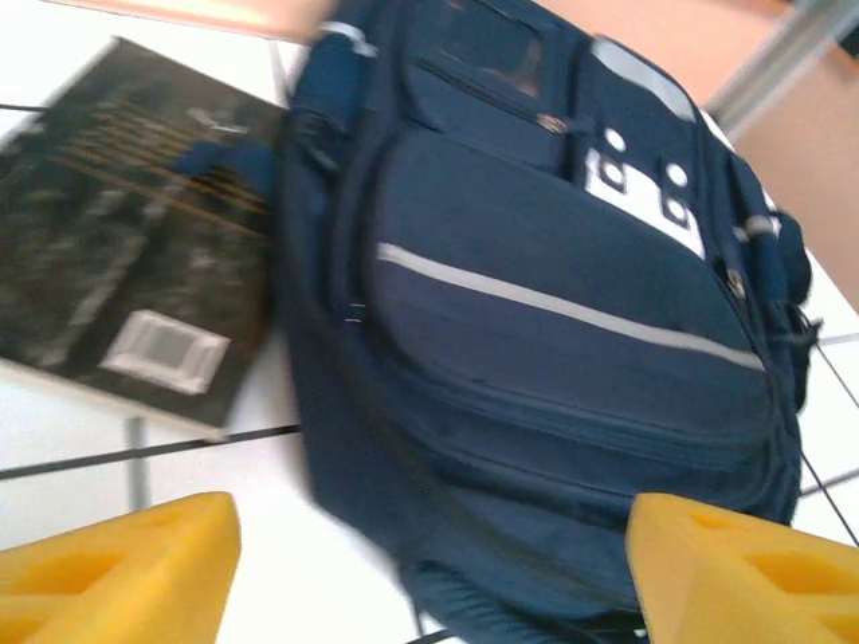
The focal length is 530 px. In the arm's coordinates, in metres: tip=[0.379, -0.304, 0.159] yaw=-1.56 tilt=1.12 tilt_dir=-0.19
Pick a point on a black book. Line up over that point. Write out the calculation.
Black book: pixel (121, 255)
Going straight down, the gripper lands at: (288, 615)
Gap right in the picture ≈ -0.101 m
Gap up in the picture ≈ 0.139 m
Picture right, in the arm's axes = (cos(yaw), sin(yaw)) = (cos(-1.56), sin(-1.56)) = (0.011, -1.000)
Picture up, in the arm's axes = (-sin(yaw), cos(yaw)) = (1.000, 0.011)
Move = gap right × picture right + gap up × picture up = -0.101 × (0.011, -1.000) + 0.139 × (1.000, 0.011) = (0.138, 0.103) m
Target = tip + move = (0.379, -0.304) + (0.138, 0.103) = (0.517, -0.201) m
Distance to move = √(0.138² + 0.103²) = 0.172 m
Lined up to begin with (within 0.02 m)? 0.172 ≥ 0.02, so no
